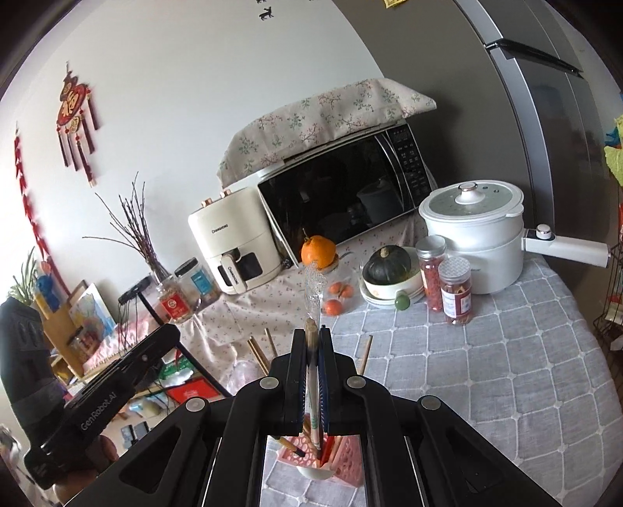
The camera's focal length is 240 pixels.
Question: Estimate depth: the white spoon near [313, 472]. No need to be exact.
Answer: around 16 cm

Question: How far into the scene is point [291, 200], counting from the camera? No need to be exact.
Answer: around 58 cm

Question: From the camera's point of view, is point [226, 124] more than 30 cm away?
Answer: yep

Question: For this image, determine the depth of point [288, 234]. No need to be exact.
Answer: around 61 cm

Question: From the camera, how far is point [131, 230]? No need to be exact.
Answer: around 82 cm

Question: Checking: how far is point [512, 271] from my camera right now? No need to be exact.
Answer: around 35 cm

Question: Estimate the camera's range to point [385, 109]. No need to be exact.
Answer: around 48 cm

Question: How far would I have to move to get from point [131, 230] to the white spoon near [313, 472] in a straight line? No need to be exact.
Answer: around 110 cm

